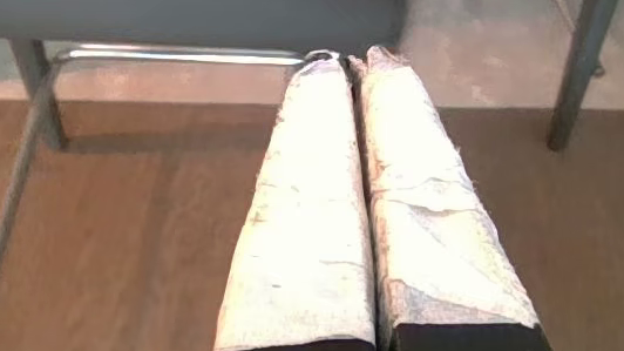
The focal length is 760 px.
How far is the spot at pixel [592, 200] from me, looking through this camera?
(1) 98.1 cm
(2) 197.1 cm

1

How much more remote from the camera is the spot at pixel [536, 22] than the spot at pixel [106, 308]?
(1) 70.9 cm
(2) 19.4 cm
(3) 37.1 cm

3

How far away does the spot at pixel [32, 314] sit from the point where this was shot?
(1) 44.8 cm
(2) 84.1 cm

2

